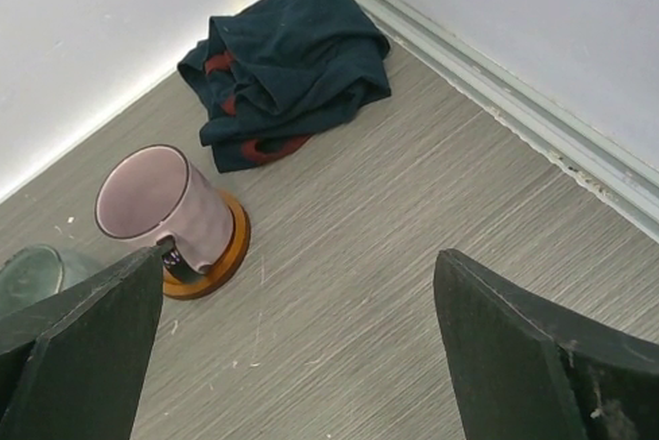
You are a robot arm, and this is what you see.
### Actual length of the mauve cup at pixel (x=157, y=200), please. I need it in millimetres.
116 mm

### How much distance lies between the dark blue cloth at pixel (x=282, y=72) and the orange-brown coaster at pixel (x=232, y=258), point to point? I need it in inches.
6.7 in

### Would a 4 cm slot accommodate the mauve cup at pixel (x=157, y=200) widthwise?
Nope

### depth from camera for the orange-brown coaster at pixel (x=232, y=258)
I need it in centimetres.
45.8 cm

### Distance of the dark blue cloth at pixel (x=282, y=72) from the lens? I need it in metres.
0.473 m

